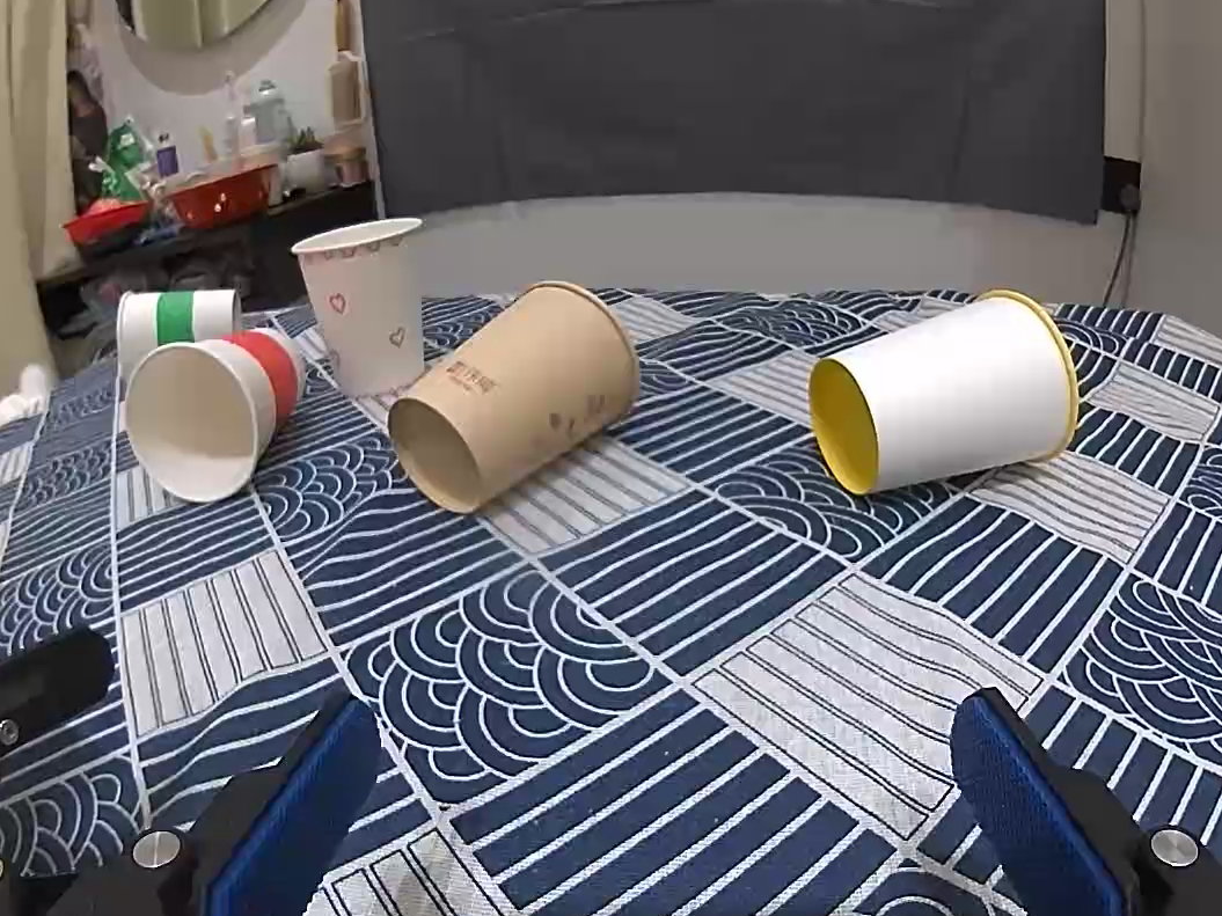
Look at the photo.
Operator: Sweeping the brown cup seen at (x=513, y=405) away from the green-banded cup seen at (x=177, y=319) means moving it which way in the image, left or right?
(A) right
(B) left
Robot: A
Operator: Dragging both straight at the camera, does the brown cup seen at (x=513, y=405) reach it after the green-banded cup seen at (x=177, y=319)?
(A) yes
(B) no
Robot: B
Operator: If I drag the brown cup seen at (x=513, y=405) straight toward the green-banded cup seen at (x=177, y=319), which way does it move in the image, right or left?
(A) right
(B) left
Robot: B
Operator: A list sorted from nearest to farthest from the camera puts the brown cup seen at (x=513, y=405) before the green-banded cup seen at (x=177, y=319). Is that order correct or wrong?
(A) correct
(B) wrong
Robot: A
